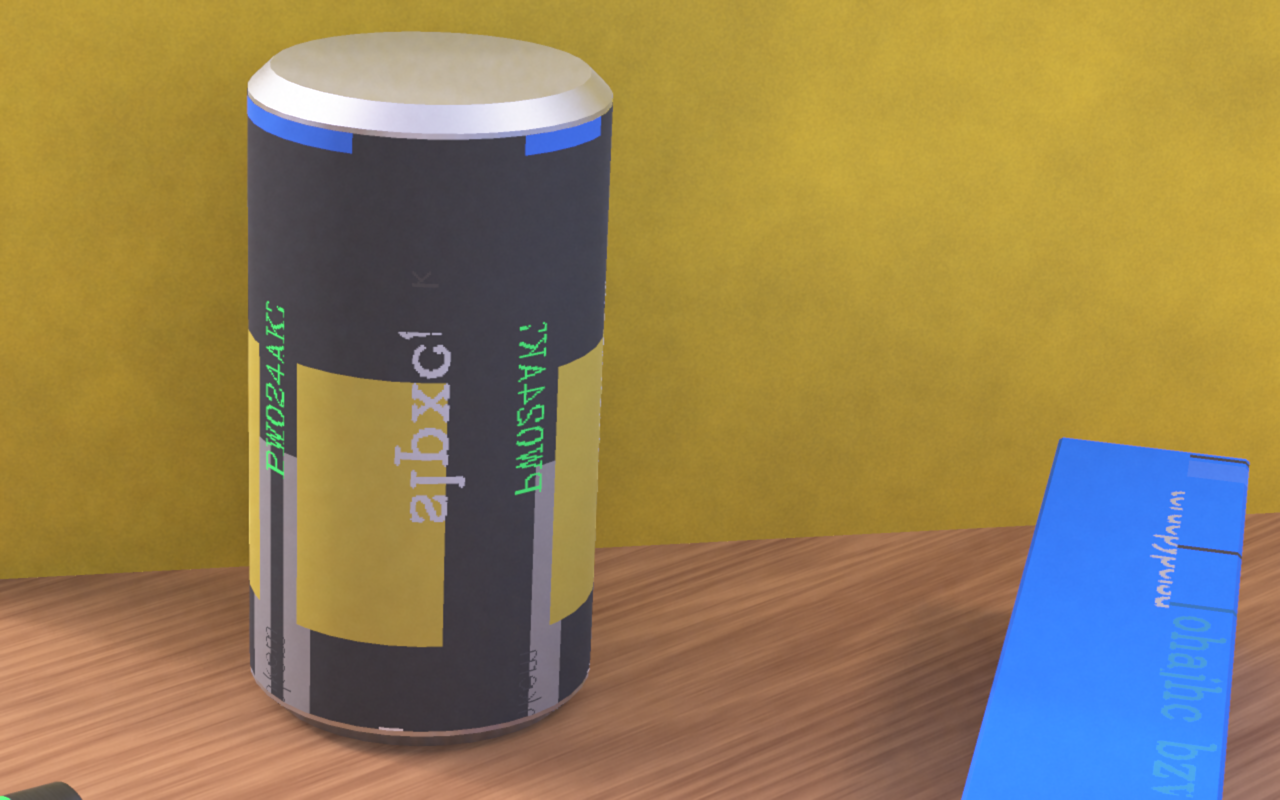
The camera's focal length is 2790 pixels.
Estimate the camera's range to the can near (424, 380).
1: 23.3 centimeters
2: 11.1 centimeters
3: 103.1 centimeters
4: 49.0 centimeters
4
depth of the surface at (244, 171)
1: 56.5 centimeters
2: 17.6 centimeters
3: 25.9 centimeters
4: 38.3 centimeters
1
Checking: how far is the surface at (1077, 736) from my camera right now?
1: 20.6 centimeters
2: 44.3 centimeters
3: 9.6 centimeters
2
Which is nearer in depth, the surface at (776, 118) or the surface at (425, 644)?
1: the surface at (425, 644)
2: the surface at (776, 118)
1
How much farther into the scene does the surface at (602, 601) lie than the surface at (549, 98)?
1: 20.6 centimeters
2: 9.8 centimeters
3: 43.4 centimeters
2
Depth of the surface at (838, 319) from the viewer?
1: 60.7 centimeters
2: 106.5 centimeters
3: 187.1 centimeters
1
The surface at (425, 644) to the can near (424, 380), how far?
1: 10.8 centimeters
2: 5.1 centimeters
2
How far is the surface at (244, 171) from the surface at (776, 118)?
1: 11.2 centimeters
2: 2.4 centimeters
3: 5.2 centimeters
4: 24.0 centimeters
1
